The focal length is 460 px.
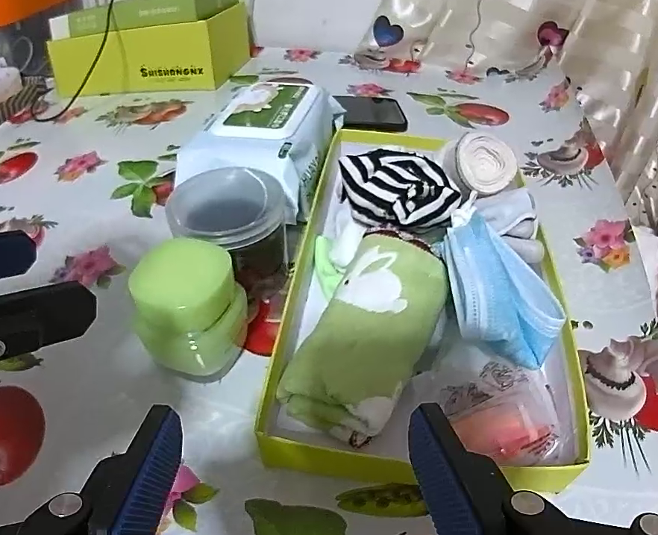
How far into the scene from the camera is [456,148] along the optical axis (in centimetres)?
29.2

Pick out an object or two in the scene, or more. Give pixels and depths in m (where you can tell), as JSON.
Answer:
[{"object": "rolled green rabbit towel", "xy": [368, 339], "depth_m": 0.217}, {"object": "clear packet", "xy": [506, 414]}, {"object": "black-and-white striped sock", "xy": [398, 186], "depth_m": 0.249}, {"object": "pale grey sock", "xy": [510, 218], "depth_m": 0.254}, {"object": "lidded green jar", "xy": [189, 310], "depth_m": 0.199}, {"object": "blue face mask", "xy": [498, 295], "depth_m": 0.190}]

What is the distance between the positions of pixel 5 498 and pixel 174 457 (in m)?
0.162

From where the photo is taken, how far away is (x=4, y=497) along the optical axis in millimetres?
172

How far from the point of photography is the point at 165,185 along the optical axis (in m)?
0.382

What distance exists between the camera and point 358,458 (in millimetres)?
181

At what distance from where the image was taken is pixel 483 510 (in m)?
0.074

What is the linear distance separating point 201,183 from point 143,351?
0.108 meters

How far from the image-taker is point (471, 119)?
19.66 inches

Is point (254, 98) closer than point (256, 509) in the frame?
No

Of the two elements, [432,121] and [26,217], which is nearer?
[26,217]

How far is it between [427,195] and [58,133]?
465mm

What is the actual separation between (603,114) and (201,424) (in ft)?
2.218

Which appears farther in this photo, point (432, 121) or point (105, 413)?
point (432, 121)

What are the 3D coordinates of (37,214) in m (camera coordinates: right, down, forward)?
(-0.262, -0.052, 0.355)

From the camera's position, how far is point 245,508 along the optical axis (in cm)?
18.6

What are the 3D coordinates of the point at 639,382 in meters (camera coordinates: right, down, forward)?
(0.193, 0.066, 0.229)

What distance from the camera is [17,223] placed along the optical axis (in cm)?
34.5
